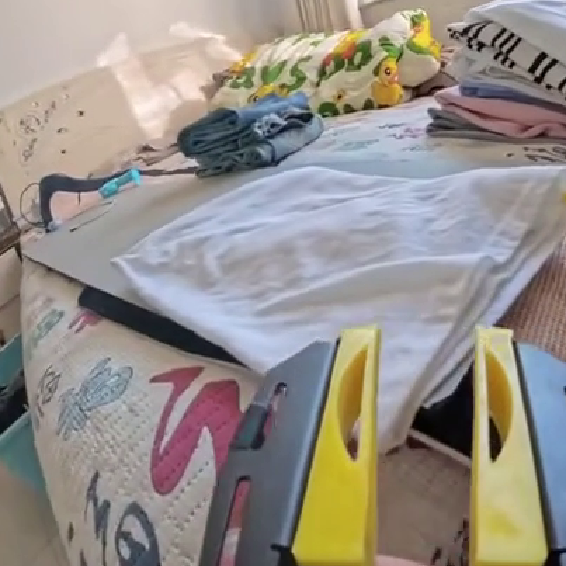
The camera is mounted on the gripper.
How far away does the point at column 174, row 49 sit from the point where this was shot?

284.0 cm

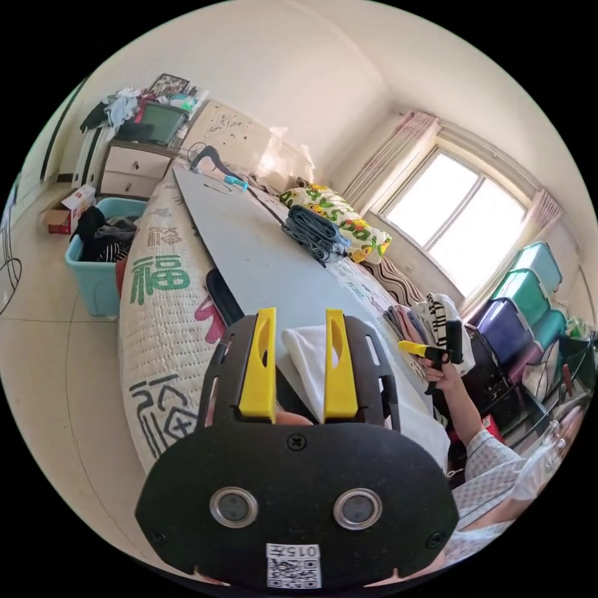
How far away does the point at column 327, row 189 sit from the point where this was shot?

189.6 cm

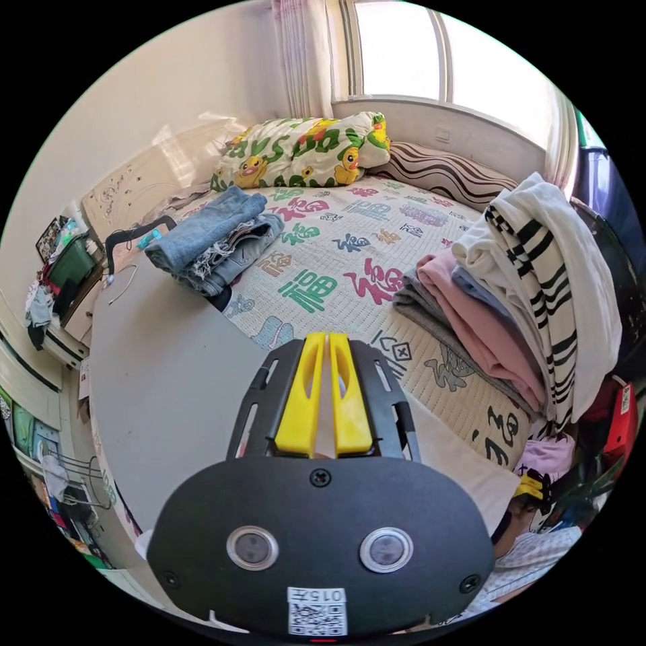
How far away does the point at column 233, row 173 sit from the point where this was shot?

99.1 cm

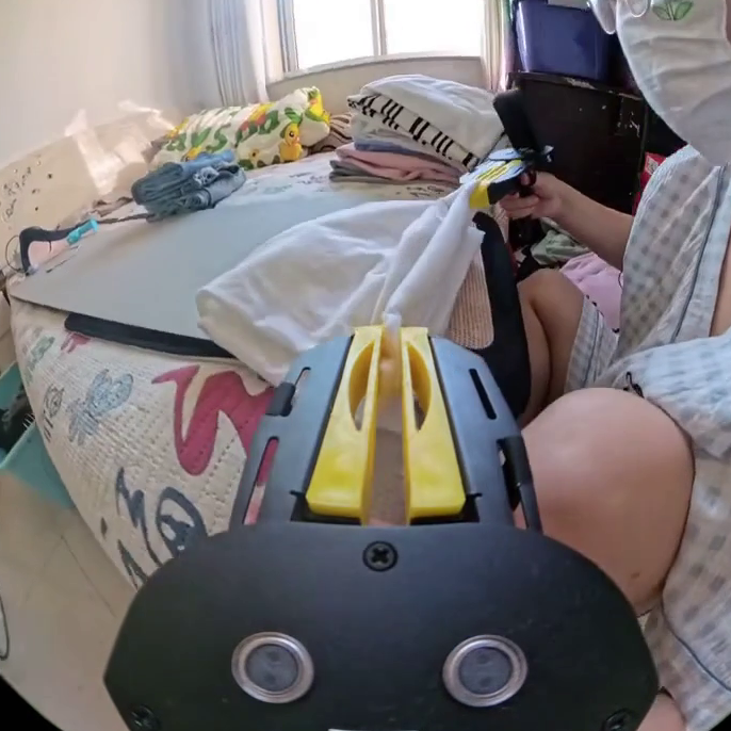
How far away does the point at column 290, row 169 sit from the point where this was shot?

119.4 cm

